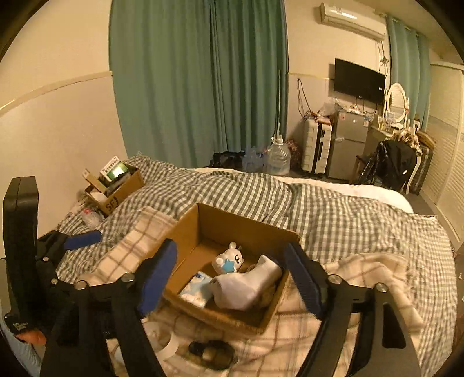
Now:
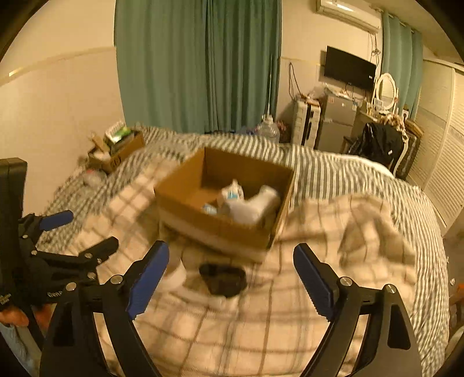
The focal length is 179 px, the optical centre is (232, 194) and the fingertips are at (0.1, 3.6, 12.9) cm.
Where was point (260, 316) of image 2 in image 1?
out of view
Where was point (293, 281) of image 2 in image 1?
[283, 363]
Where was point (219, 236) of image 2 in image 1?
[209, 320]
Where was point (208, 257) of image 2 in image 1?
[200, 329]
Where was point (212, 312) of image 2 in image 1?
out of view
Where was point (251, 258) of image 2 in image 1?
[244, 336]
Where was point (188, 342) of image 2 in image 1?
out of view
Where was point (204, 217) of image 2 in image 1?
[192, 306]
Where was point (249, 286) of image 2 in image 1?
[240, 360]
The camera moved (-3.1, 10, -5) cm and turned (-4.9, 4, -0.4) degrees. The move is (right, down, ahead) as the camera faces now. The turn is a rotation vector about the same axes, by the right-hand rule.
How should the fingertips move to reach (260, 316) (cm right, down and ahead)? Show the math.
In image 1: out of view, so can't triangulate
Depth ≈ 19.6 cm
Right of the camera ≈ 3.8 cm
Down from the camera ≈ 16.2 cm
Offset = (right, down, depth) - fingertips = (3.8, 16.2, 19.6) - (0.1, 3.6, 12.9) = (3.7, 12.6, 6.7) cm
Is that point where the fingertips would close? no
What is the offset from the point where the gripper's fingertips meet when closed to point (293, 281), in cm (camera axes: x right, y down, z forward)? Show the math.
In image 1: (283, 363)
Lens distortion: too large to triangulate
Depth ≈ 24.2 cm
Right of the camera ≈ 9.5 cm
Down from the camera ≈ 13.5 cm
Offset = (right, down, depth) - fingertips = (9.5, 13.5, 24.2) - (0.1, 3.6, 12.9) = (9.4, 9.9, 11.3) cm
Is that point where the fingertips would close? no
